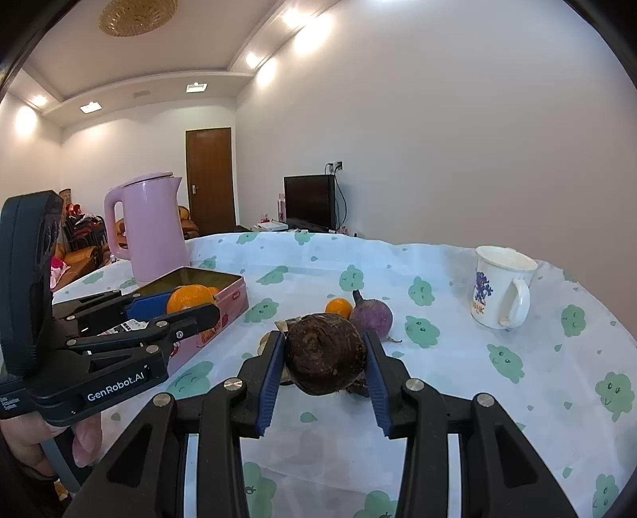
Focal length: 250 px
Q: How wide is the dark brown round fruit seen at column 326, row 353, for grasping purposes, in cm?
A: 3.7 cm
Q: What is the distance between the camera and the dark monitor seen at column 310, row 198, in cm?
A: 202.2 cm
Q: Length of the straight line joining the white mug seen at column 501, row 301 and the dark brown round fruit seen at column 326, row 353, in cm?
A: 27.5 cm
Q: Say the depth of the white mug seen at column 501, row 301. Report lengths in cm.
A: 25.4 cm
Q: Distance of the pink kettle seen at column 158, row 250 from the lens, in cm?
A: 41.0 cm
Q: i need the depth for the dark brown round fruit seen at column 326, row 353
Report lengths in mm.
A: 105 mm
